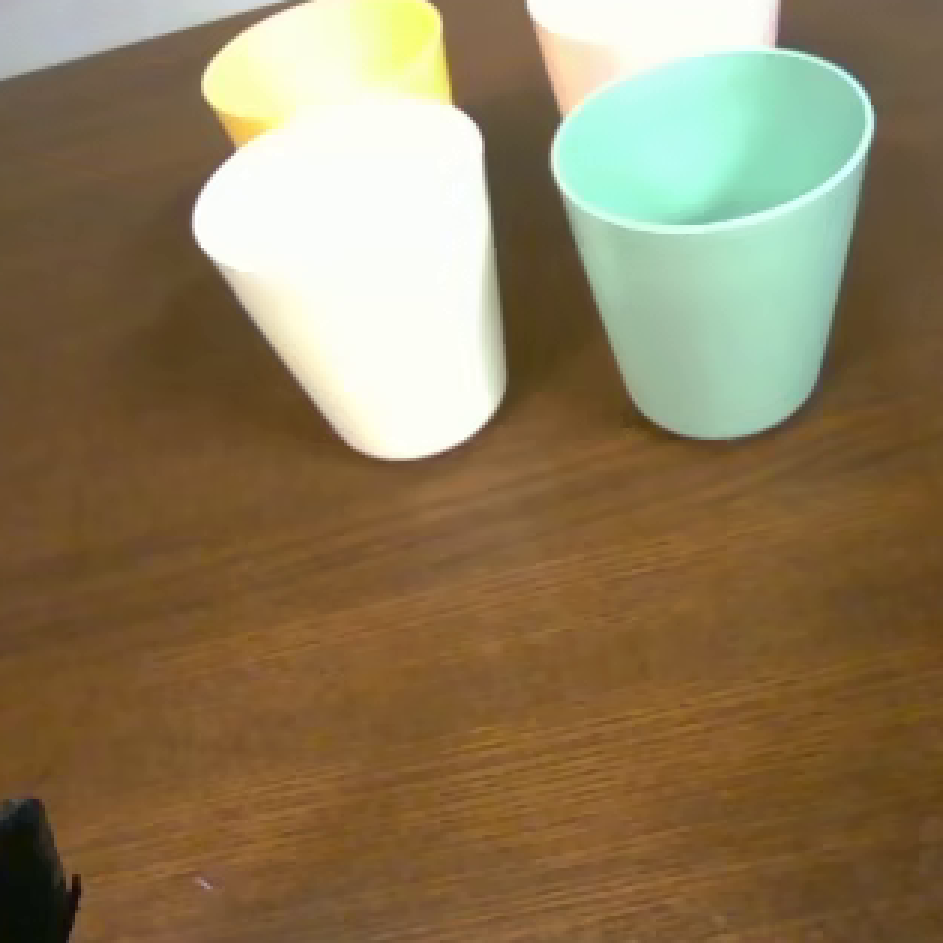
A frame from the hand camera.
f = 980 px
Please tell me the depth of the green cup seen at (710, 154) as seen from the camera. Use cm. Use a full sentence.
The green cup seen at (710, 154) appears at a camera distance of 27.2 cm.

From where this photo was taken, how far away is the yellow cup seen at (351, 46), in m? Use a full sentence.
The yellow cup seen at (351, 46) appears at a camera distance of 0.328 m.

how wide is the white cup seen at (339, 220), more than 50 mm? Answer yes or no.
Yes

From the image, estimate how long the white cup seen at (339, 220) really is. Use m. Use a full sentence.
In real life, the white cup seen at (339, 220) is about 0.098 m long.

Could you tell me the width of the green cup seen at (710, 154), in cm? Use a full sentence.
The green cup seen at (710, 154) has a width of 6.5 cm.

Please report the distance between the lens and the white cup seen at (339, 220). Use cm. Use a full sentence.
The white cup seen at (339, 220) appears at a camera distance of 28.2 cm.

